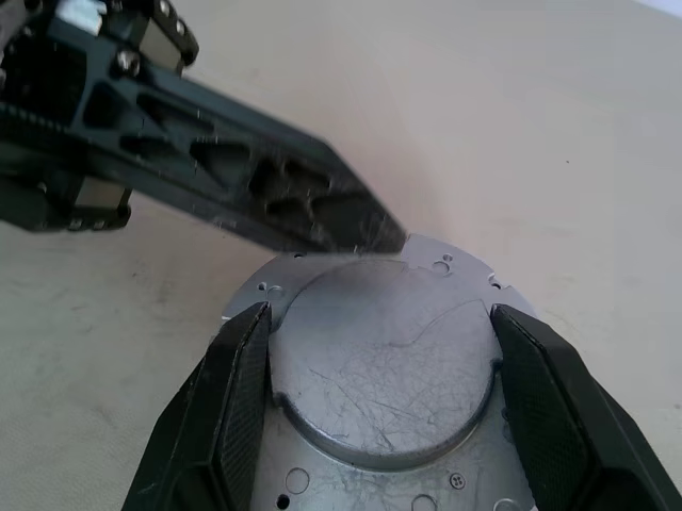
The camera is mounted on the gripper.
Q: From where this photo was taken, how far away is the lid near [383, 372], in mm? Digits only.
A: 92
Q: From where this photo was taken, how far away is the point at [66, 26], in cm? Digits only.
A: 7.4
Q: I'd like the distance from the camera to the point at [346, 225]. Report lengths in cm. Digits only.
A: 8.5
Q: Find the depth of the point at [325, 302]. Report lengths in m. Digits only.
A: 0.104
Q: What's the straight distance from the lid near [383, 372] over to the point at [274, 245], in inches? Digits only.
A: 1.4
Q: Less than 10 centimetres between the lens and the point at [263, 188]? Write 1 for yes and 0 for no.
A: 1
